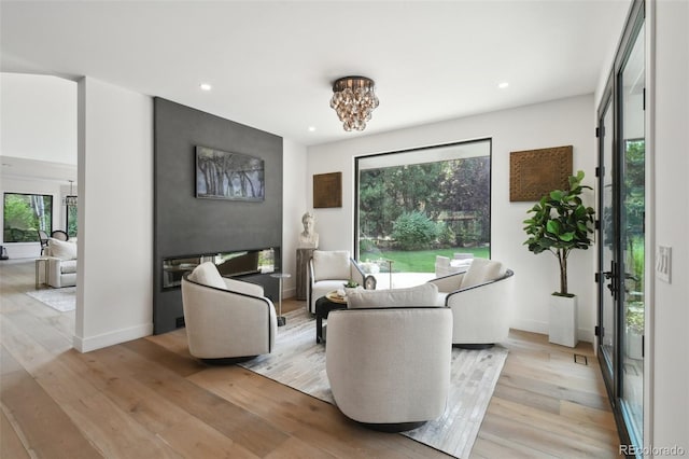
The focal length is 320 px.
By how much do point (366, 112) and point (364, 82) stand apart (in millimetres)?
273

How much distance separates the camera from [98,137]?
127 inches

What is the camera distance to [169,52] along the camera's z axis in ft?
8.68

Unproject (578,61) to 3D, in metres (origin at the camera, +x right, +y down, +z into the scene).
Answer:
(2.07, -1.48, 2.79)

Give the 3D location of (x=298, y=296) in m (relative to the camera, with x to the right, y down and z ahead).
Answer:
(-0.78, 1.15, 5.40)

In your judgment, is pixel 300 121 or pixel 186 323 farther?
pixel 300 121

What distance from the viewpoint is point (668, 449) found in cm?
105

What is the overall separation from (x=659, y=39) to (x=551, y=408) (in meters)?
2.22

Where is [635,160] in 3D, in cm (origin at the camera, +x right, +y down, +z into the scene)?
(168, -40, 182)

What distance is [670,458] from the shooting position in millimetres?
1033

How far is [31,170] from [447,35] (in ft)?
35.3

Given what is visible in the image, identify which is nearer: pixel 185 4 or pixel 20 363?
pixel 185 4

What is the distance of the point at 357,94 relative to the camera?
3033mm

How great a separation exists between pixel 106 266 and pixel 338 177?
11.4 feet

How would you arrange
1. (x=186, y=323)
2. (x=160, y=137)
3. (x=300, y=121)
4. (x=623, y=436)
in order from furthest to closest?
(x=300, y=121), (x=160, y=137), (x=186, y=323), (x=623, y=436)

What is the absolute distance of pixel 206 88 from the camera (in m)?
3.39

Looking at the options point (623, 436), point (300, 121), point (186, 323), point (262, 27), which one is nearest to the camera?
point (623, 436)

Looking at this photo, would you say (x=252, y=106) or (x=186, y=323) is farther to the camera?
(x=252, y=106)

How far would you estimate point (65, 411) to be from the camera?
217 centimetres

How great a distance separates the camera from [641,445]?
1632 millimetres

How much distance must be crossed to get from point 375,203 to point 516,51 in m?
3.00

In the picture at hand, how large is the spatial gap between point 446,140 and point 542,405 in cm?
333

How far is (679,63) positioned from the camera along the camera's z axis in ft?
3.25
